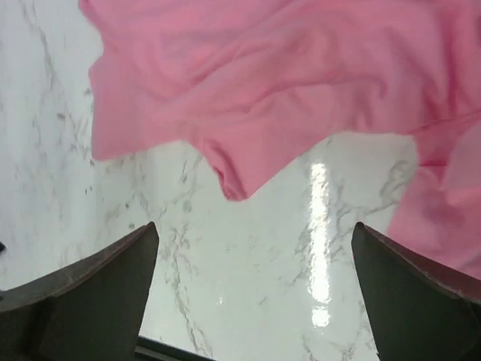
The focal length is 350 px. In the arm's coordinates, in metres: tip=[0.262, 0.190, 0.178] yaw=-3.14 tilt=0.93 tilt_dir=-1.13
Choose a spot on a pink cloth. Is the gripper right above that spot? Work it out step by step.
Pink cloth: pixel (249, 65)
Going straight down, the gripper lands at: (353, 200)
Offset right in the picture ≈ -0.089 m
Offset up in the picture ≈ 0.119 m
Picture right, in the arm's axes = (cos(yaw), sin(yaw)) = (cos(-3.14), sin(-3.14)) = (-1.000, -0.002)
Picture up, in the arm's axes = (-sin(yaw), cos(yaw)) = (0.002, -1.000)
Move = offset right × picture right + offset up × picture up = -0.089 × (-1.000, -0.002) + 0.119 × (0.002, -1.000) = (0.089, -0.119) m
Target = tip + move = (0.262, 0.190) + (0.089, -0.119) = (0.351, 0.071) m
Length of the move = √(0.089² + (-0.119)²) = 0.149 m
Lined up (within 0.02 m)? 0.149 ≥ 0.02, so no
